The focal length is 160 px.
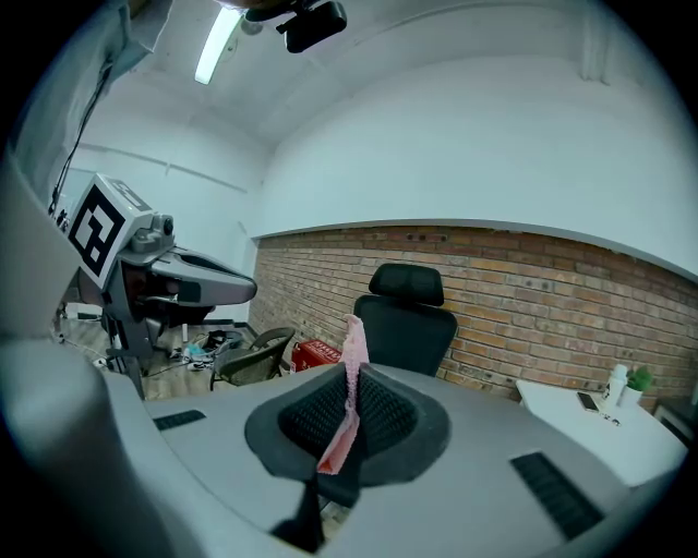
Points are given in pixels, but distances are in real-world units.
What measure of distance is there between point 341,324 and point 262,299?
1432 millimetres

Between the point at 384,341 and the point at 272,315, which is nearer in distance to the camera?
the point at 384,341

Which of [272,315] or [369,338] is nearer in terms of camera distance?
[369,338]

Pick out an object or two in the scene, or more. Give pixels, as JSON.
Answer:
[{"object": "pink cloth", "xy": [351, 383]}]

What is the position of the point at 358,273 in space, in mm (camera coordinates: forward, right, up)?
(1199, 45, 39)

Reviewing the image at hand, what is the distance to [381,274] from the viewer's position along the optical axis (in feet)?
2.79

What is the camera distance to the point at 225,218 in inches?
81.55

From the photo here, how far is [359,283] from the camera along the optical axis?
3.864ft

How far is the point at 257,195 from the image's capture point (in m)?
2.39

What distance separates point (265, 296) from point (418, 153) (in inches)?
86.98

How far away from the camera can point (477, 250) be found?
0.76m

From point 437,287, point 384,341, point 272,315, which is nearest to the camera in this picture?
point 437,287

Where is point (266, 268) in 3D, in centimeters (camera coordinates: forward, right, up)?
(210.9, -116.6, 13.2)

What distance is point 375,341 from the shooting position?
33.54 inches

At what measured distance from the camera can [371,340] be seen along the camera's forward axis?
0.86 meters

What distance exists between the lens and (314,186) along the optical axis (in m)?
1.45

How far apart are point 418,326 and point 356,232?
0.82 metres

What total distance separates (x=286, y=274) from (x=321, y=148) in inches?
57.21
